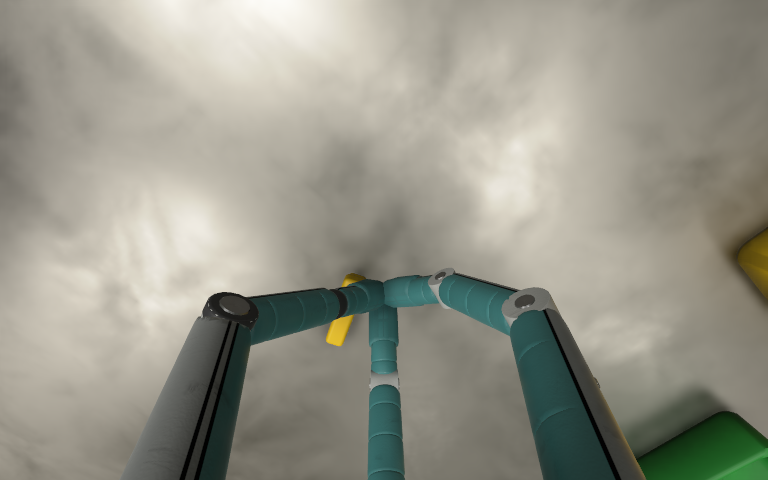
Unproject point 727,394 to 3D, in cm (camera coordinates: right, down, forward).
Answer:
(25.8, 11.6, 24.6)

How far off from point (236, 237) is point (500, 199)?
0.558ft

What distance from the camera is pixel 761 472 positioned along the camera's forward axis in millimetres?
267

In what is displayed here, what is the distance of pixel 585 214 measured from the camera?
203mm

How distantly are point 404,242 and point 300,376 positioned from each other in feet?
0.44

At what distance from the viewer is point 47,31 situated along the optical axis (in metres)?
0.18

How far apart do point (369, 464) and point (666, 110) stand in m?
0.23

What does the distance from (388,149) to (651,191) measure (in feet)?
0.53

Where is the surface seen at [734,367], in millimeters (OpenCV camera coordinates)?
(254, 93, 237)

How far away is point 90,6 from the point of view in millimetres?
172

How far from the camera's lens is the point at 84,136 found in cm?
19.5

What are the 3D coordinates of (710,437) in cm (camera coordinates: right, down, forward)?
(24.1, 14.6, 24.2)

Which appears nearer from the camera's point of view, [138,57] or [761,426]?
[138,57]

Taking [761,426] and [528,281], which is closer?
[528,281]

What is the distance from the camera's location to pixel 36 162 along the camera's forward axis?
201 millimetres

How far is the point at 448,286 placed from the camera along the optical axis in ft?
0.43

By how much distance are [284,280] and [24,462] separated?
310mm

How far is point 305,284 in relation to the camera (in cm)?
22.4

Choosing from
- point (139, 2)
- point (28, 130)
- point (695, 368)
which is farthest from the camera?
point (695, 368)

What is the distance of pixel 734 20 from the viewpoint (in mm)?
167

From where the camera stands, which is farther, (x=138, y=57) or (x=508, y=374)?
(x=508, y=374)

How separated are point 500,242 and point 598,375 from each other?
5.28 inches

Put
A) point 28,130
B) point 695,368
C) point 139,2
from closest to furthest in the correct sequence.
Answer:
1. point 139,2
2. point 28,130
3. point 695,368
